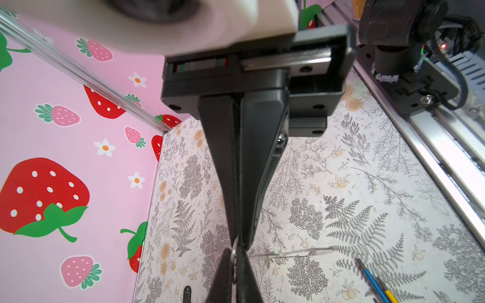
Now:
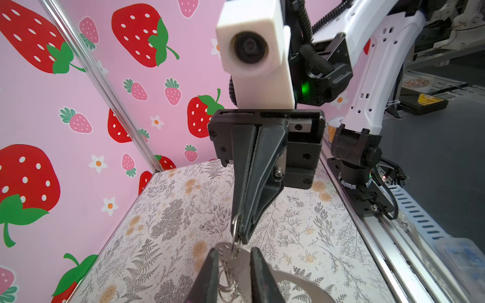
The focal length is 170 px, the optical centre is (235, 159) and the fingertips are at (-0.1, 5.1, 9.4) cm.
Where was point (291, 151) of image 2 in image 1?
[295, 103]
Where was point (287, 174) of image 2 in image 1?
[292, 130]
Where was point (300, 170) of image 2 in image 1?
[308, 120]
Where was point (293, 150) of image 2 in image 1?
[298, 102]
